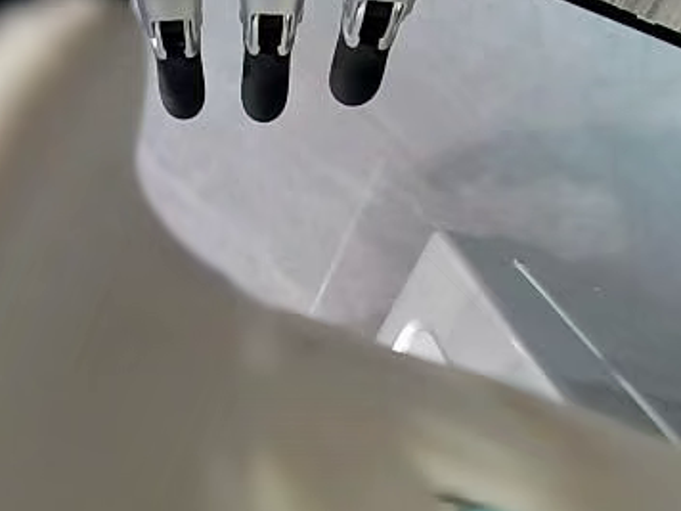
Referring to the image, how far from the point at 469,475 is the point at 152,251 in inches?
2.96

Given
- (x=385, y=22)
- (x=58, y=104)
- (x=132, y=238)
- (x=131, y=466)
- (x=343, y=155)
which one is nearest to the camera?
(x=58, y=104)

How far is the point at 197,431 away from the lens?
0.100 metres

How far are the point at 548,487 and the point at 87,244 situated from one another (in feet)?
0.324

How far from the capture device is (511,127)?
1.546 feet

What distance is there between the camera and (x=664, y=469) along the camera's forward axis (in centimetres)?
14.6

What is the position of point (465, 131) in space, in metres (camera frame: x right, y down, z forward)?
(0.087, -0.090, 0.467)

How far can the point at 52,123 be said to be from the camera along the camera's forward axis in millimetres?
65

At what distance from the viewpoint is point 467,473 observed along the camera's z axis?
0.406 ft

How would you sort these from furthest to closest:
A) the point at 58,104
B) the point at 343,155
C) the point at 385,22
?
1. the point at 343,155
2. the point at 385,22
3. the point at 58,104

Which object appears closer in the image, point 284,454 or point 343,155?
point 284,454

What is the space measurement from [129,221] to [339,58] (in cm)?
8.2

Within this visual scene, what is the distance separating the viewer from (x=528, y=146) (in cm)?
47.7

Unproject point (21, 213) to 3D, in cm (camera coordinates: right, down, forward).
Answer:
(-4.2, -0.6, 7.3)

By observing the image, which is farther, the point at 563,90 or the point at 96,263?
the point at 563,90

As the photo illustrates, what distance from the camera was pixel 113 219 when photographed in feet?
0.349

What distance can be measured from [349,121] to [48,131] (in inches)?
15.56

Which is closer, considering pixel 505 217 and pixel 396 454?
pixel 396 454

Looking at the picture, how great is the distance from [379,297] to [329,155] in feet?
0.385

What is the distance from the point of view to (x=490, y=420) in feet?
0.454

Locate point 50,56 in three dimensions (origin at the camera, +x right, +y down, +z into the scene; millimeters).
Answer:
(-29, -20, 56)

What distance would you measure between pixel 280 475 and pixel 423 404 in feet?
0.135

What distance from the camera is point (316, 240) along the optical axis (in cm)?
47.1
